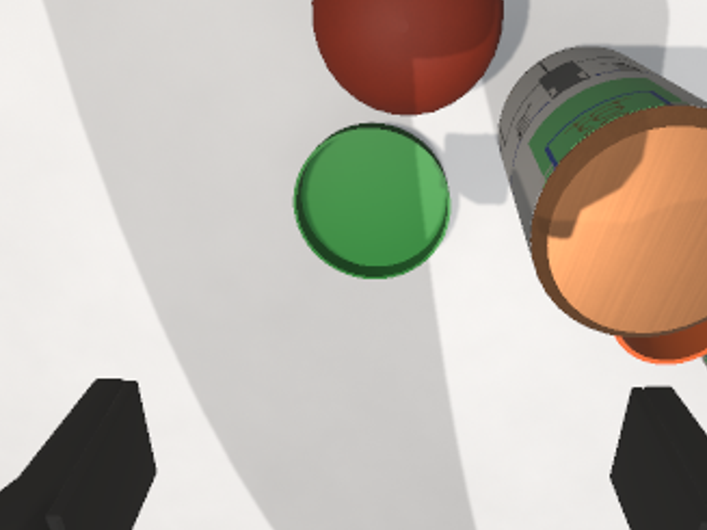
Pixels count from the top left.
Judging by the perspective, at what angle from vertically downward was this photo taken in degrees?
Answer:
Approximately 25 deg
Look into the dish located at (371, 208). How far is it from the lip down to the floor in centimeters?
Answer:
Approximately 1.0 cm
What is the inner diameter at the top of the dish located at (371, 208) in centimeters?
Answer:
Approximately 6.6 cm
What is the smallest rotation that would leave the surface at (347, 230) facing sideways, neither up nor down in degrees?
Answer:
Approximately 90 deg
